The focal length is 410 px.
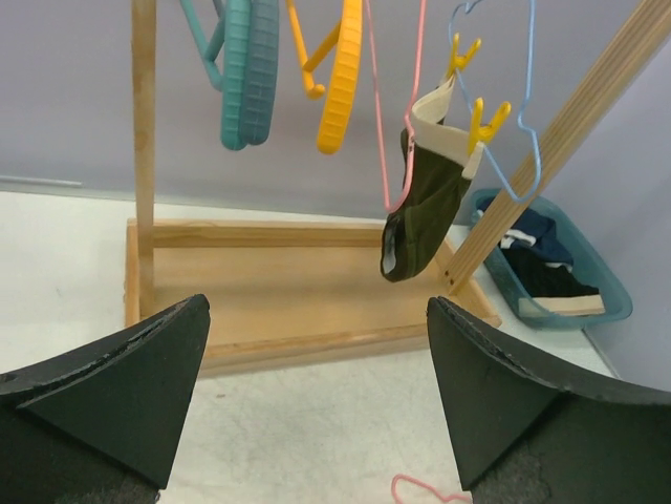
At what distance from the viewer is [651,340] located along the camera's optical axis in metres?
0.762

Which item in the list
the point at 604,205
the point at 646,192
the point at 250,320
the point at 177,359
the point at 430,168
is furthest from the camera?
the point at 604,205

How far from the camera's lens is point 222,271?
24.80 inches

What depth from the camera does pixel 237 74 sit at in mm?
195

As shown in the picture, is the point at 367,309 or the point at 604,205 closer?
the point at 367,309

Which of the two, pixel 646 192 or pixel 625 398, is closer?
pixel 625 398

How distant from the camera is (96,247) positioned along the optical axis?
59.6cm

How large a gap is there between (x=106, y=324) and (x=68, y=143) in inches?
11.96

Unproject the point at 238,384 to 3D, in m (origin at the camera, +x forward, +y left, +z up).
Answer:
(0.524, 0.121, -0.163)

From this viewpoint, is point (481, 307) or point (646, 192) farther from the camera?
point (646, 192)

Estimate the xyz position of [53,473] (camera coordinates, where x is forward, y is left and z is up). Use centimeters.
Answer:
(6.9, 4.7, -3.7)

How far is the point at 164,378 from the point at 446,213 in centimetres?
41.5

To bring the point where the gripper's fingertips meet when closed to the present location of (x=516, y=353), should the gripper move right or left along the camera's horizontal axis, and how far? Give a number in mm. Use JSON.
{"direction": "right", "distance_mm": 46}

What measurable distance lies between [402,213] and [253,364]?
0.270m

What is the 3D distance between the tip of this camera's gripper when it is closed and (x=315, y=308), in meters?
0.494

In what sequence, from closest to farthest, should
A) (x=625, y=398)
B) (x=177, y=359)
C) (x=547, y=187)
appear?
(x=625, y=398), (x=177, y=359), (x=547, y=187)

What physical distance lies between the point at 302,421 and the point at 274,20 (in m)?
0.454

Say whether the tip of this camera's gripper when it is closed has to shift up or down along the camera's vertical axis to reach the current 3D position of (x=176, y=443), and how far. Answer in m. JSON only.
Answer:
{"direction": "down", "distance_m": 0.038}

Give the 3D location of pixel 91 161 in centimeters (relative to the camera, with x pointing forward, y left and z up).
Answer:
(65.8, 38.9, 15.4)

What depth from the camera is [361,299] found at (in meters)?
0.680

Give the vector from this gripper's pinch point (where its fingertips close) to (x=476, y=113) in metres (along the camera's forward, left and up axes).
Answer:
(0.235, -0.139, 0.151)

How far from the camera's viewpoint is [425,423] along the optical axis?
56.8 cm

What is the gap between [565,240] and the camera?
903 millimetres

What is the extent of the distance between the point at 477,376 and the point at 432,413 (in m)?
0.533

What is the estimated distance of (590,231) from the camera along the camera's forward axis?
877 mm

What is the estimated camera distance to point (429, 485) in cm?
51.1

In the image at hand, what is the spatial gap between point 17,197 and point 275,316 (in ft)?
1.398
